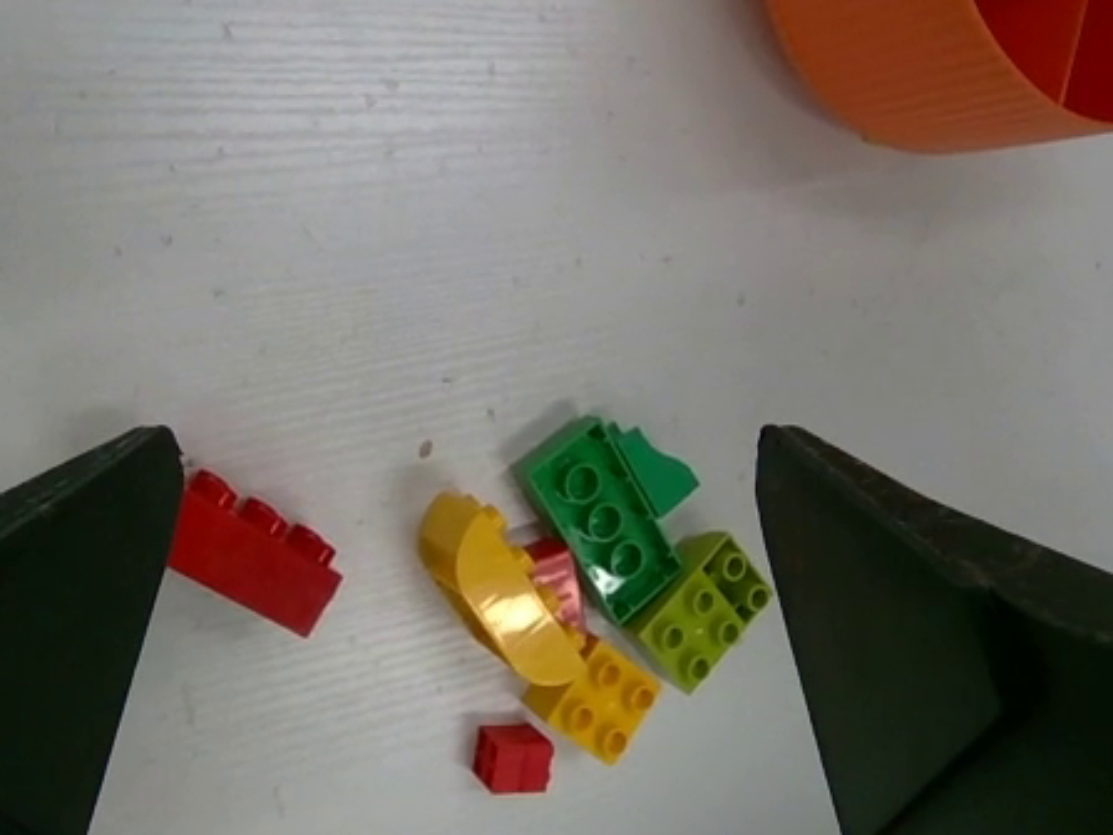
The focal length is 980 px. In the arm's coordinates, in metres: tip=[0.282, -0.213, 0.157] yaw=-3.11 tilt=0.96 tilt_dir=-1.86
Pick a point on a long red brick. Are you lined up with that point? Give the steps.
Long red brick: pixel (257, 552)
Going straight down, the gripper lands at: (273, 400)
Gap right in the picture ≈ -0.010 m
Gap up in the picture ≈ -0.039 m
Picture right, in the arm's axes = (cos(yaw), sin(yaw)) = (cos(-3.11), sin(-3.11)) = (-1.000, -0.032)
Picture up, in the arm's axes = (-sin(yaw), cos(yaw)) = (0.032, -1.000)
Move = gap right × picture right + gap up × picture up = -0.010 × (-1.000, -0.032) + (-0.039) × (0.032, -1.000) = (0.009, 0.039) m
Goal = tip + move = (0.282, -0.213) + (0.009, 0.039) = (0.291, -0.174) m
Distance to move = √(0.009² + 0.039²) = 0.040 m
Lined up (within 0.02 m)? 0.040 ≥ 0.02, so no
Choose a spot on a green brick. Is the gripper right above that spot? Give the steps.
Green brick: pixel (597, 498)
Going straight down, the gripper lands at: (273, 400)
Gap right in the picture ≈ 0.104 m
Gap up in the picture ≈ -0.035 m
Picture right, in the arm's axes = (cos(yaw), sin(yaw)) = (cos(-3.11), sin(-3.11)) = (-1.000, -0.032)
Picture up, in the arm's axes = (-sin(yaw), cos(yaw)) = (0.032, -1.000)
Move = gap right × picture right + gap up × picture up = 0.104 × (-1.000, -0.032) + (-0.035) × (0.032, -1.000) = (-0.105, 0.032) m
Goal = tip + move = (0.282, -0.213) + (-0.105, 0.032) = (0.177, -0.181) m
Distance to move = √((-0.105)² + 0.032²) = 0.110 m
Lined up (within 0.02 m)? 0.110 ≥ 0.02, so no
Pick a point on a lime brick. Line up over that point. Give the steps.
Lime brick: pixel (704, 607)
Going straight down, the gripper lands at: (273, 400)
Gap right in the picture ≈ 0.139 m
Gap up in the picture ≈ -0.072 m
Picture right, in the arm's axes = (cos(yaw), sin(yaw)) = (cos(-3.11), sin(-3.11)) = (-1.000, -0.032)
Picture up, in the arm's axes = (-sin(yaw), cos(yaw)) = (0.032, -1.000)
Move = gap right × picture right + gap up × picture up = 0.139 × (-1.000, -0.032) + (-0.072) × (0.032, -1.000) = (-0.141, 0.068) m
Goal = tip + move = (0.282, -0.213) + (-0.141, 0.068) = (0.141, -0.145) m
Distance to move = √((-0.141)² + 0.068²) = 0.157 m
Lined up to begin with (within 0.02 m)? 0.157 ≥ 0.02, so no
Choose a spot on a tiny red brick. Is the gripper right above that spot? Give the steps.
Tiny red brick: pixel (508, 756)
Going straight down, the gripper lands at: (273, 400)
Gap right in the picture ≈ 0.070 m
Gap up in the picture ≈ -0.113 m
Picture right, in the arm's axes = (cos(yaw), sin(yaw)) = (cos(-3.11), sin(-3.11)) = (-1.000, -0.032)
Picture up, in the arm's axes = (-sin(yaw), cos(yaw)) = (0.032, -1.000)
Move = gap right × picture right + gap up × picture up = 0.070 × (-1.000, -0.032) + (-0.113) × (0.032, -1.000) = (-0.074, 0.111) m
Goal = tip + move = (0.282, -0.213) + (-0.074, 0.111) = (0.208, -0.102) m
Distance to move = √((-0.074)² + 0.111²) = 0.133 m
Lined up (within 0.02 m)? 0.133 ≥ 0.02, so no
